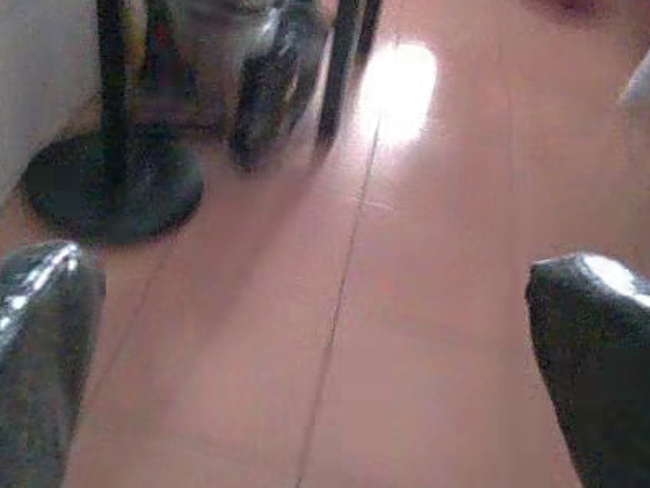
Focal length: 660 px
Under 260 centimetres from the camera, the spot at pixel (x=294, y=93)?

yep

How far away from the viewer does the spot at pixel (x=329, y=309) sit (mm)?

About 1019 millimetres.

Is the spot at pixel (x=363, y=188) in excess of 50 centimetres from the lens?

yep

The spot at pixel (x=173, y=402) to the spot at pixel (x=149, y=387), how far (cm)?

I'd say 3.9 centimetres.

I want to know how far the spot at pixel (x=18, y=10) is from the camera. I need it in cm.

Roughly 92.1 centimetres.

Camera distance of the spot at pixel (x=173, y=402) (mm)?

The spot at pixel (x=173, y=402) sits about 877 millimetres away.

